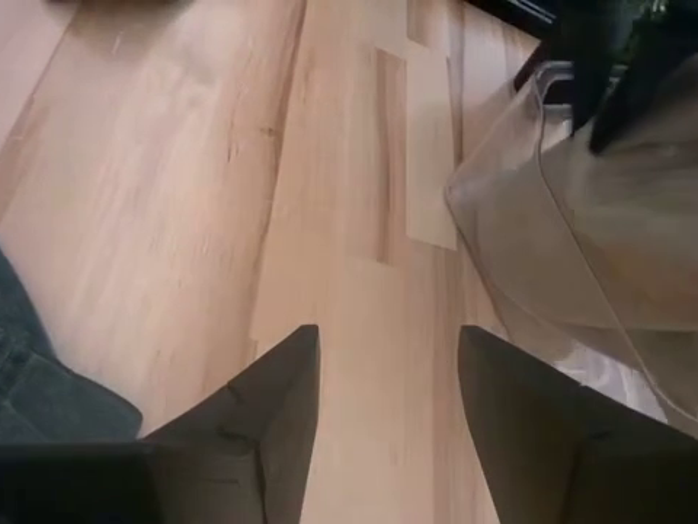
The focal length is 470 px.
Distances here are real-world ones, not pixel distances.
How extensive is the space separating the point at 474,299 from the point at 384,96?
0.167 m

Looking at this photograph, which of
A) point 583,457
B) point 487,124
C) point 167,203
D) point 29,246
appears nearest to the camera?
point 583,457

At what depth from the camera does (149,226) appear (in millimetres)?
242

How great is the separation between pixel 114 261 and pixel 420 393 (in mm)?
177

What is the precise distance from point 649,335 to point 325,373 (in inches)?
6.70

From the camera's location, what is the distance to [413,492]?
0.805 ft

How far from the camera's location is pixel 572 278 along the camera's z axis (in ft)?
0.886

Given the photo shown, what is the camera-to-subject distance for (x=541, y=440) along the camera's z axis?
2.81 inches

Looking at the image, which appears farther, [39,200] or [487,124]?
[487,124]

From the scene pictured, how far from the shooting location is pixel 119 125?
10.16 inches

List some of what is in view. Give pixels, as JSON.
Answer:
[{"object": "clear container", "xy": [572, 249]}]

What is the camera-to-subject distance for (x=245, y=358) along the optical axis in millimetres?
236

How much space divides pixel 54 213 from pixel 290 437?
0.683 feet

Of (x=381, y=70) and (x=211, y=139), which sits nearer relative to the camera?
(x=211, y=139)

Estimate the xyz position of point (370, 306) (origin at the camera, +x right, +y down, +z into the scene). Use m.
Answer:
(0.012, 0.026, 0.279)

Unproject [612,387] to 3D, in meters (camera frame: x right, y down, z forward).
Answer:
(0.184, 0.088, 0.326)

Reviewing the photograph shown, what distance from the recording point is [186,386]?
219mm

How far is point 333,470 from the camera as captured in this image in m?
0.232
